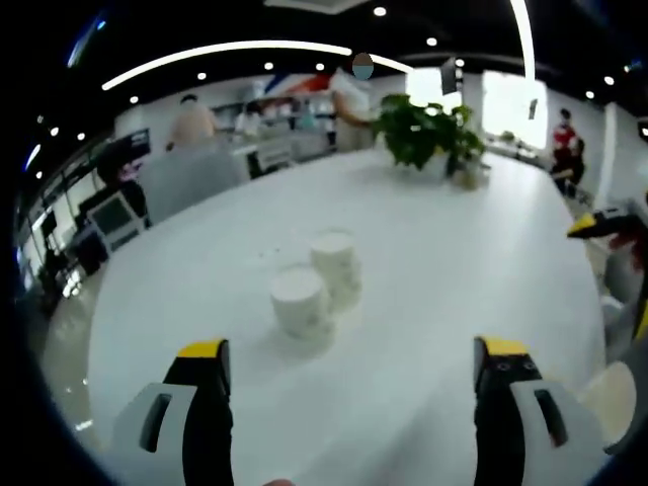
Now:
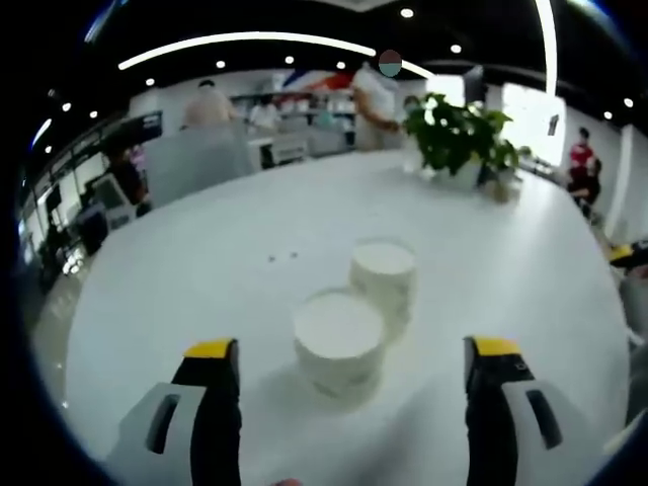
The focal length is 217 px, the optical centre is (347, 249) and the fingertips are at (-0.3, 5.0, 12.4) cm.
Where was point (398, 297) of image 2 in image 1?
[343, 269]
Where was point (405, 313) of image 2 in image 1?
[352, 282]
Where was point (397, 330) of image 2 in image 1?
[349, 297]
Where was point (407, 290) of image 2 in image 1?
[349, 264]
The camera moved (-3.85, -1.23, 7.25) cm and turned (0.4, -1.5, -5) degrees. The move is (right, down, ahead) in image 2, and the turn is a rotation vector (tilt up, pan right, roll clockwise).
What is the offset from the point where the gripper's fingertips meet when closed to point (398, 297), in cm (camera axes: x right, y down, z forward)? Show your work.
Same point in image 1: (343, 269)
Lens distortion: small
Without the rotation = (343, 269) rotated by (-0.4, 1.5, 5) degrees = (347, 270)
Disparity in x = 347 - 398 = -51 px
Pixels from centre = 347 - 347 = 0 px
Depth = (focal length * move right - pixels from centre * move ahead) / disparity = (217 * (-3.85) - 0 * 7.25) / (-51) = (-835.45 - 0) / (-51) = -835.45 / (-51) = 16.4 cm
Right of the camera ≈ 4.0 cm
Down from the camera ≈ 3.8 cm
Offset = (right, down, depth) - fingertips = (4.0, 3.8, 16.4) - (-0.3, 5.0, 12.4) = (4.3, -1.2, 4.0) cm
Between the fingers? no
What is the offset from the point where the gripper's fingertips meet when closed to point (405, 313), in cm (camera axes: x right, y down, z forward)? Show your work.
Same point in image 1: (352, 282)
Lens distortion: too large to triangulate
Depth ≈ 17.3 cm
Right of the camera ≈ 4.9 cm
Down from the camera ≈ 5.4 cm
Offset = (right, down, depth) - fingertips = (4.9, 5.4, 17.3) - (-0.3, 5.0, 12.4) = (5.2, 0.4, 4.9) cm
Between the fingers? no
